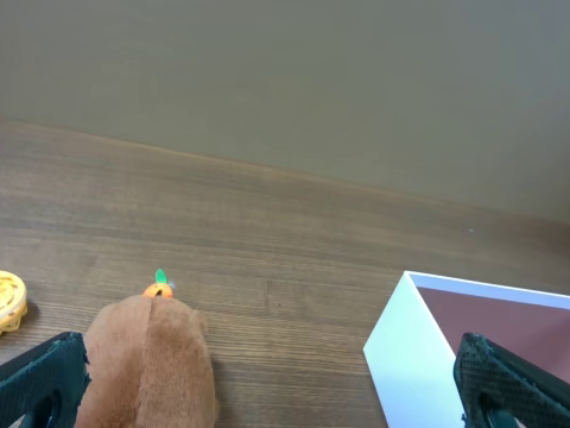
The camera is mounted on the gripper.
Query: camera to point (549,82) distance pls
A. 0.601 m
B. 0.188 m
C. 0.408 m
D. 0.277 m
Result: A. 0.601 m
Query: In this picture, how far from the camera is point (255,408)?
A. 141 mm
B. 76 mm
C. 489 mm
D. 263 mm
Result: D. 263 mm
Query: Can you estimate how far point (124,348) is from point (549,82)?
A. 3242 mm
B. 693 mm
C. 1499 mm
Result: B. 693 mm
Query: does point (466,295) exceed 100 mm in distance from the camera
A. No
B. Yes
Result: B. Yes
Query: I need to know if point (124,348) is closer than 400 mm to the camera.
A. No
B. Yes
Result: B. Yes
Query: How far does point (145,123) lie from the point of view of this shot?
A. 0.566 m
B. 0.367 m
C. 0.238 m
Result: A. 0.566 m
